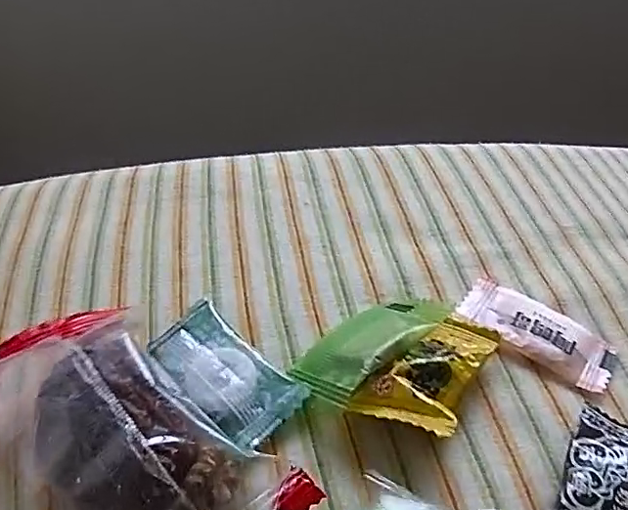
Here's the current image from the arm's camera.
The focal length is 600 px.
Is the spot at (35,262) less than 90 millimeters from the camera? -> No.
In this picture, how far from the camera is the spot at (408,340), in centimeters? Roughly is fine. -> 15 centimeters.
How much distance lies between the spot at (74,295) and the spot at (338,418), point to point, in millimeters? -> 90 millimeters.
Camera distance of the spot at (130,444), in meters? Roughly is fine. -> 0.11 meters.
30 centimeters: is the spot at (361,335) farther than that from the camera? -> No.
